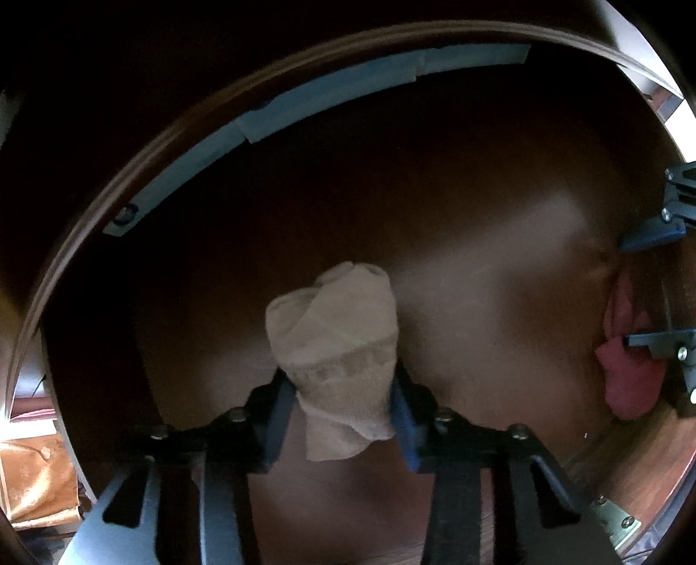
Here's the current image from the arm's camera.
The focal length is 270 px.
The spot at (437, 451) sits 0.06 m from the camera.
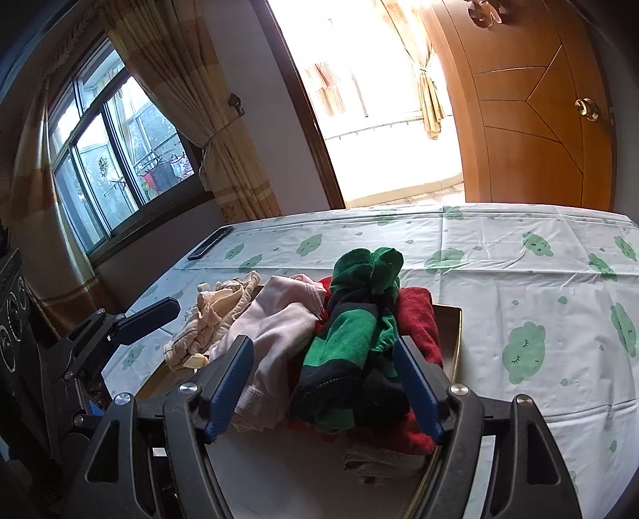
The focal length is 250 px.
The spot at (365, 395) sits 0.11 m from the camera.
